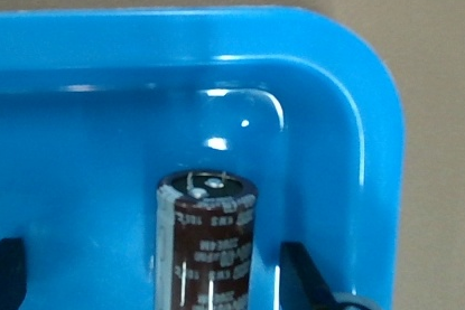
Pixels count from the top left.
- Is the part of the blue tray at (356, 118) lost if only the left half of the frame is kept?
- yes
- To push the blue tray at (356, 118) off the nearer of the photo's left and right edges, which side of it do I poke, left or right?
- left
